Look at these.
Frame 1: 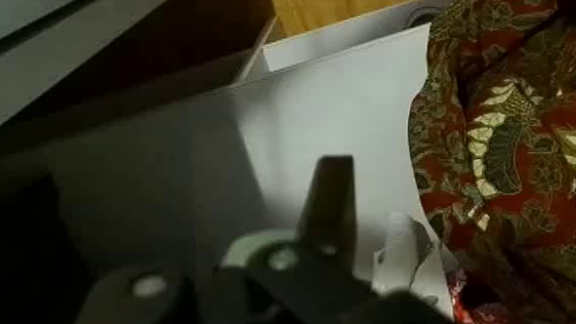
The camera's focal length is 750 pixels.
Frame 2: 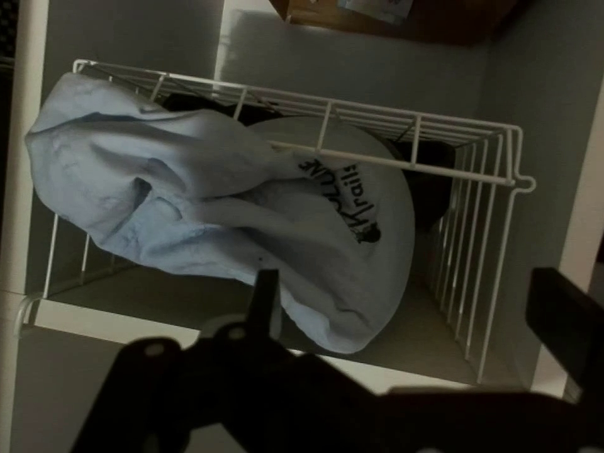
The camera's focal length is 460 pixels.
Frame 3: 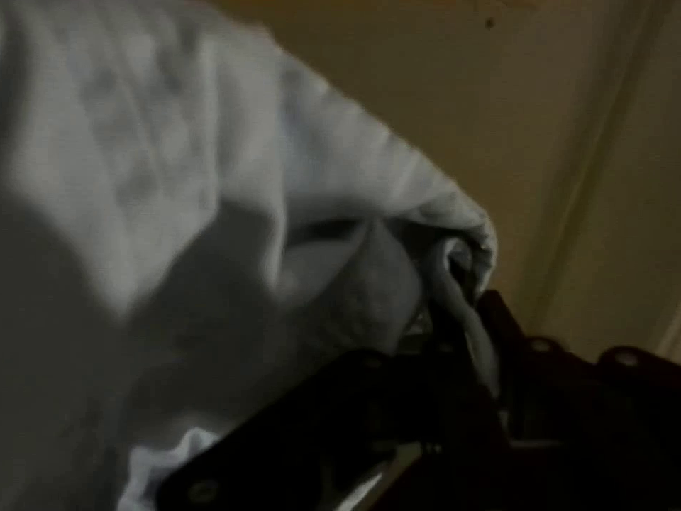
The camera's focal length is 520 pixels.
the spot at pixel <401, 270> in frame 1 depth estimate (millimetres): 939
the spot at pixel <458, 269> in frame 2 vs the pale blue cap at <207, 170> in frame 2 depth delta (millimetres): 150
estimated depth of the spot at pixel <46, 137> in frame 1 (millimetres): 1014
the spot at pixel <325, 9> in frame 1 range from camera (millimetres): 1170
